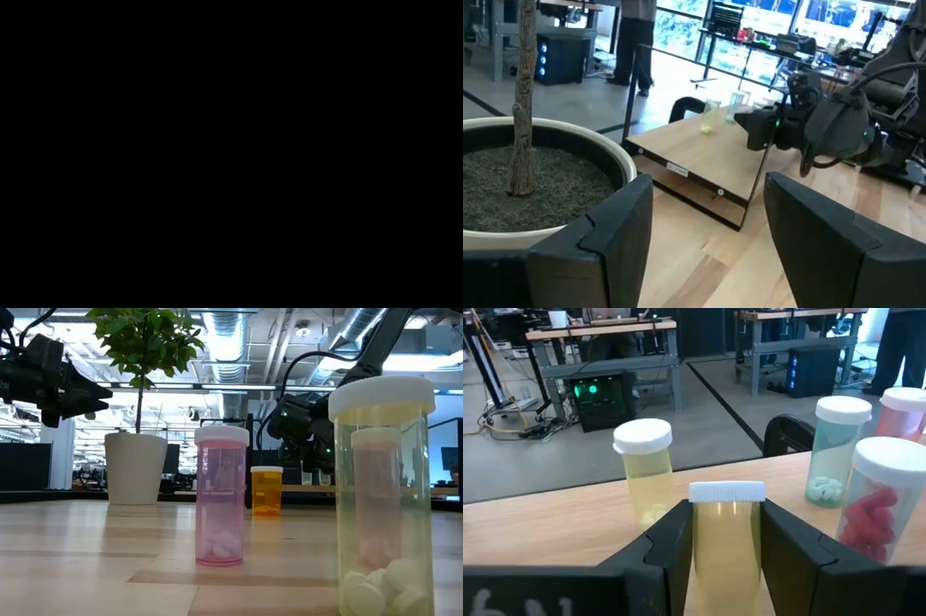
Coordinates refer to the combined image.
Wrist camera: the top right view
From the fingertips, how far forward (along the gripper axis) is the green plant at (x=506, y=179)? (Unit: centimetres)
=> 7.6 centimetres
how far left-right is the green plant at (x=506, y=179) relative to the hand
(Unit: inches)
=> left: 4.5 inches
